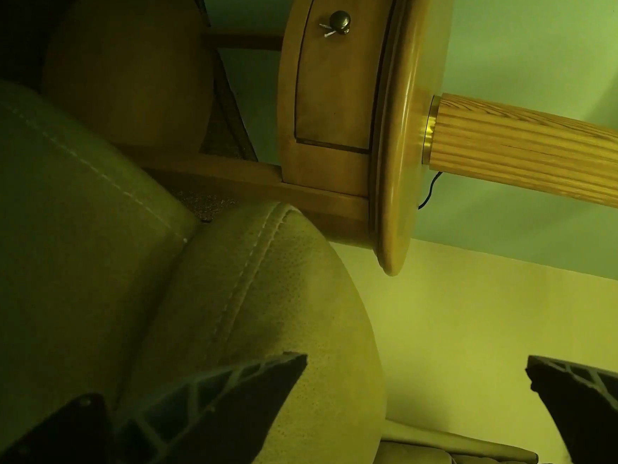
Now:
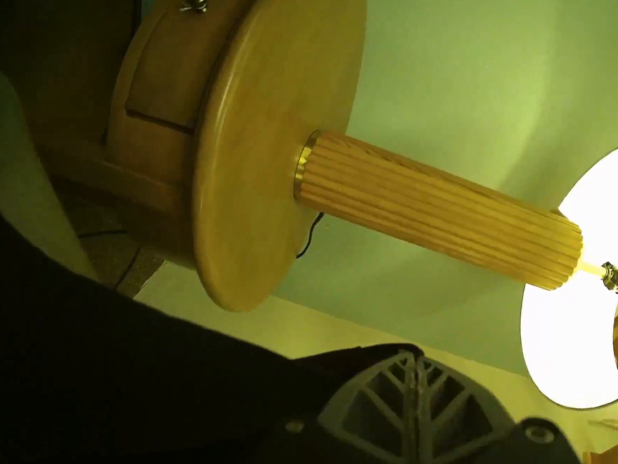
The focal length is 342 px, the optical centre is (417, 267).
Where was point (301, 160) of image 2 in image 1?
[427, 130]
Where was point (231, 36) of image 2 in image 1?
[390, 60]
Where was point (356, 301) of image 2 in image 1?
[455, 229]
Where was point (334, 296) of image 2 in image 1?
[434, 227]
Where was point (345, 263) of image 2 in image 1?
[443, 196]
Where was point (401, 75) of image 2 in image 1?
[488, 6]
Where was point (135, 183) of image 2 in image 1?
[318, 198]
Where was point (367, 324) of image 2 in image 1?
[466, 248]
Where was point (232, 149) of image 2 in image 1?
[405, 161]
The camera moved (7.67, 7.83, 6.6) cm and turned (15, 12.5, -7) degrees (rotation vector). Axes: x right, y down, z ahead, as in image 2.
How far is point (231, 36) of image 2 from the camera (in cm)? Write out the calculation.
Match in image 1: (390, 60)
Lens distortion: too large to triangulate
Depth by eye ≈ 24.0 cm
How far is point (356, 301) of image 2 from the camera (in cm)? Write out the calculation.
Match in image 1: (455, 229)
Lens distortion: small
Corrected for the turn = (455, 229) rotated by (-15, -12.5, 7) degrees = (379, 320)
Shift in x = 379 - 356 = 23 px
Pixels from centre = 379 - 417 = -38 px
Depth = (focal length × move right - pixels from centre × move ahead) / shift = (342 × 7.67 - (-38) × 6.6) / 23 = (2623.14 - (-250.8)) / 23 = 2873.94 / 23 = 125.0 cm
